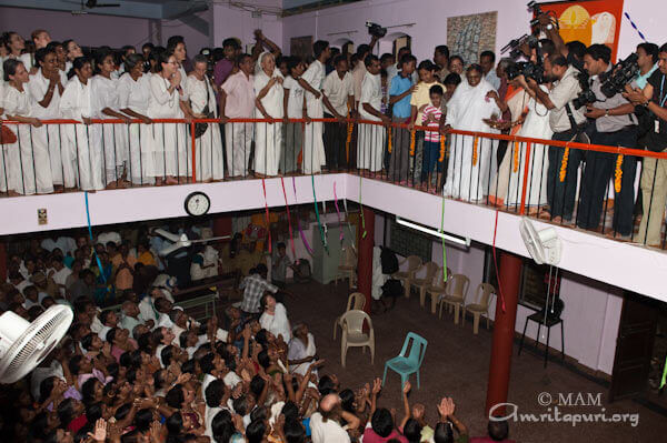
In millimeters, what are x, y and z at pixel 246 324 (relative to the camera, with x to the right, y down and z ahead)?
(-1151, 1364, 7301)

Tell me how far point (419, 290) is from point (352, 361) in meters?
3.58

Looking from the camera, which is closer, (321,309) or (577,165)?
(577,165)

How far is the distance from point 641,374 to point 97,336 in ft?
25.2

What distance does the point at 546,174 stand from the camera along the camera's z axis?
20.6 feet

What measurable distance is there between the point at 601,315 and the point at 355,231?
620 centimetres

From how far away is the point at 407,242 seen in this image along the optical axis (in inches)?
503

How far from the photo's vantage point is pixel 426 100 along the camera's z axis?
745cm

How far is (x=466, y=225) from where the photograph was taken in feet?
22.5

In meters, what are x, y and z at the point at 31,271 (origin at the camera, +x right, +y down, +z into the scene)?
(-5.16, 0.86, 9.46)

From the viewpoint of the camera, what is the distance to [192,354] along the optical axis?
6.83 m

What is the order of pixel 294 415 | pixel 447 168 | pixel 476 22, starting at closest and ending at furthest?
pixel 294 415 < pixel 447 168 < pixel 476 22

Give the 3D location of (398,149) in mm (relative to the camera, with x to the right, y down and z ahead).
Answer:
(930, -1033, 7910)

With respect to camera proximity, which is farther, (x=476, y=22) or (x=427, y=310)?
(x=427, y=310)

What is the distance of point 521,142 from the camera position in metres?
6.18

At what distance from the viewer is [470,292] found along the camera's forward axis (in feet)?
36.7

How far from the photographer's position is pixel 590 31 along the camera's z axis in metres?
7.26

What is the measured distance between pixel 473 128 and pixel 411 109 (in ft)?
3.87

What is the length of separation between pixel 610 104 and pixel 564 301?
5118 millimetres

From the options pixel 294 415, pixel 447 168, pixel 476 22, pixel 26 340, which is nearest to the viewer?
pixel 26 340

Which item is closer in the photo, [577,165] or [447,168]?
[577,165]

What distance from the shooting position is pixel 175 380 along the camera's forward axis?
593 centimetres

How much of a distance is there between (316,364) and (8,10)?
38.2 feet
